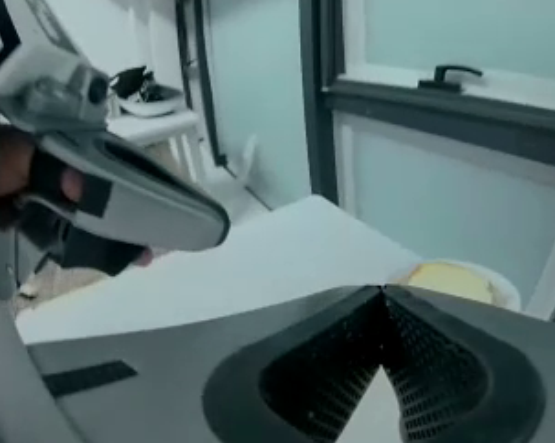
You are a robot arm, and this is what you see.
The spot at pixel (396, 299) sits 3.8 inches from the camera.
The depth of the spot at pixel (400, 147) is 29.1 inches.
The spot at pixel (380, 204) lies at roughly 36.8 inches from the camera.
The nearer to the camera, of the spot at pixel (228, 48) and the spot at pixel (182, 55), is the spot at pixel (228, 48).
Straight-line distance, the spot at pixel (228, 48) to the spot at pixel (473, 271): 75.3 inches.
The camera sees the spot at pixel (215, 88) at a depth of 85.8 inches.
From the lens, the spot at pixel (473, 271) is about 12.3 inches away.
